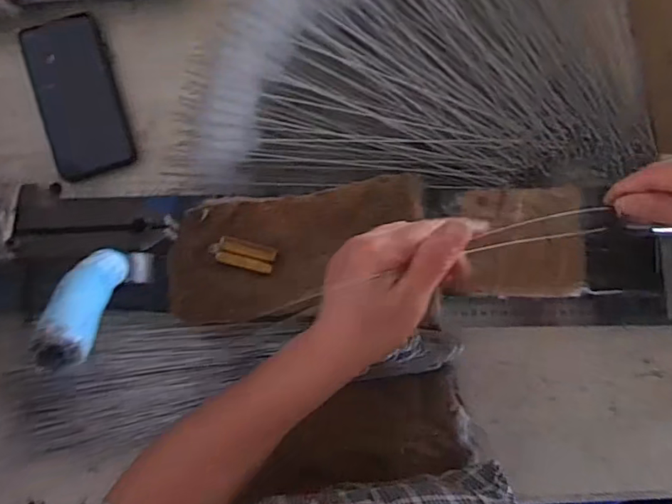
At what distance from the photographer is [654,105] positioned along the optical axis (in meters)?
0.529

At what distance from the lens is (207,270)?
45.0 cm

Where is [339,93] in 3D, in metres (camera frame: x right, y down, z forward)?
(0.004, -0.146, 0.476)

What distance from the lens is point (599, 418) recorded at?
1.615ft

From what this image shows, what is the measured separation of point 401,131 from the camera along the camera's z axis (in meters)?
0.486

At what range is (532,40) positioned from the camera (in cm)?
51.4

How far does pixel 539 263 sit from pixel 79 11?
20.28 inches

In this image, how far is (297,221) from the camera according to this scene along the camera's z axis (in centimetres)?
45.4

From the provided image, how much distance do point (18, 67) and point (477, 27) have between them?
45.3 centimetres

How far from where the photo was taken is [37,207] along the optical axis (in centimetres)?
35.5

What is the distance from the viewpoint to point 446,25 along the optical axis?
1.625 feet

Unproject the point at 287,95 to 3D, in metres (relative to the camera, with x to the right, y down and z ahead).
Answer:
(-0.043, -0.141, 0.464)

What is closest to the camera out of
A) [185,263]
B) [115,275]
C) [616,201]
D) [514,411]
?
[115,275]

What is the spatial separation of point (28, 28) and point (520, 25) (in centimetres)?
48.8

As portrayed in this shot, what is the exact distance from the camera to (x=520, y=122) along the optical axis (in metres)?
0.508

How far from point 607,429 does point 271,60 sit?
46.4 cm

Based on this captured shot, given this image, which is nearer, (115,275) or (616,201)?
(115,275)

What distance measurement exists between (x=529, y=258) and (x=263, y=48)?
30.5 centimetres

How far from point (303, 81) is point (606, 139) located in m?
0.315

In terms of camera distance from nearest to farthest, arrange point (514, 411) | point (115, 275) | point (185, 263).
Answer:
point (115, 275), point (185, 263), point (514, 411)

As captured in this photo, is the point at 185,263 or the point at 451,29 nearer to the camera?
the point at 185,263

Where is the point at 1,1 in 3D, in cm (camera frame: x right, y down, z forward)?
(-31.6, -23.7, 48.8)

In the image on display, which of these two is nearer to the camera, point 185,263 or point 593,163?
point 185,263
